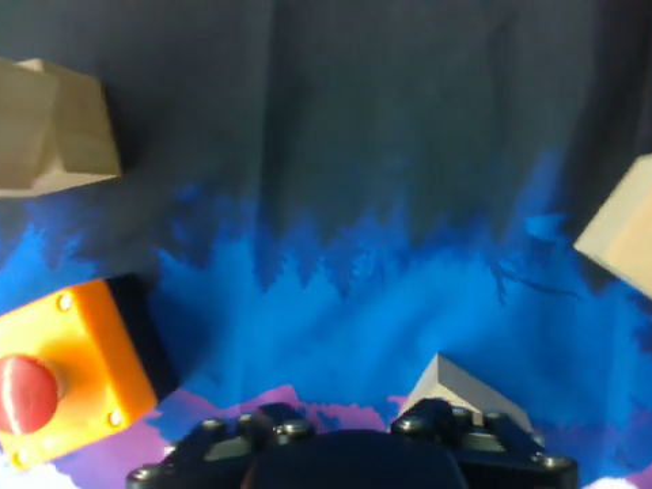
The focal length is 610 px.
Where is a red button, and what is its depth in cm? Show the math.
Pixel: (48, 374)
Edge pixels: (16, 355), (16, 433)
Apparent span = 433 - 355 = 78 px
Actual span ~ 3.7 cm
Distance = focal length * actual span / apparent span = 610 * 3.7 / 78 = 28.9 cm
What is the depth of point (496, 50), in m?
0.340
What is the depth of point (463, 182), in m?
0.347
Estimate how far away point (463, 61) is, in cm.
34.2
